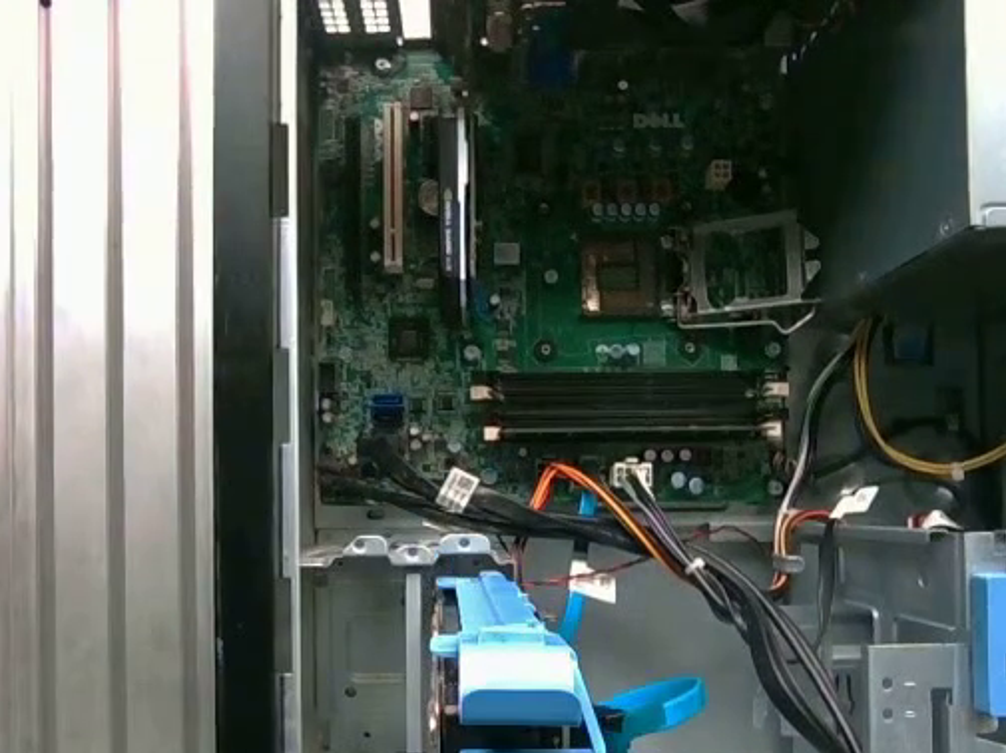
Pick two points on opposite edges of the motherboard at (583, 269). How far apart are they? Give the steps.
Actual size ~ 24.9 cm
Opposite edges: (317, 257), (803, 280)
Size in pixels = sqrt((803 - 317)**2 + (280 - 257)**2) = 487 px
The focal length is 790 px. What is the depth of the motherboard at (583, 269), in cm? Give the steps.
Depth = focal length * actual size / size in pixels = 790 * 24.9 / 487 = 40.4 cm
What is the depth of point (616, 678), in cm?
43.2
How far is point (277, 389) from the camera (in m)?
0.264
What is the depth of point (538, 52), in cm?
40.3
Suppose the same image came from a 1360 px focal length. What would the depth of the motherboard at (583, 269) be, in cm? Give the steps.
Depth = focal length * actual size / size in pixels = 1360 * 24.9 / 487 = 69.5 cm
